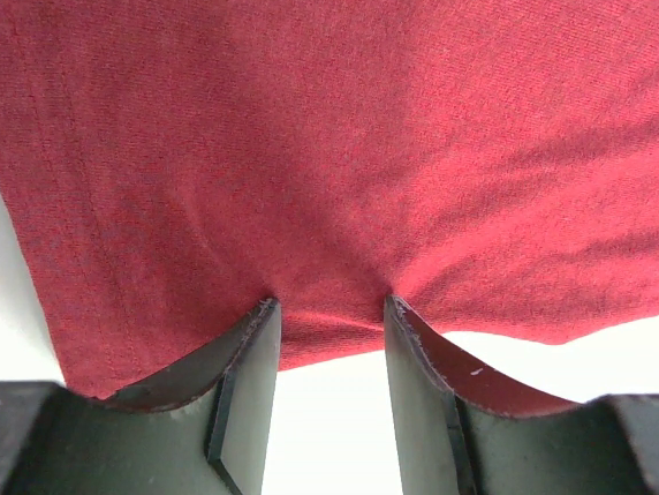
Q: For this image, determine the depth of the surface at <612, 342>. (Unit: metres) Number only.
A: 0.191
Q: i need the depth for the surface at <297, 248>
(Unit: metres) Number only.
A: 0.137
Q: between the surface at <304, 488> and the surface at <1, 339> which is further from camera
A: surface at <304, 488>
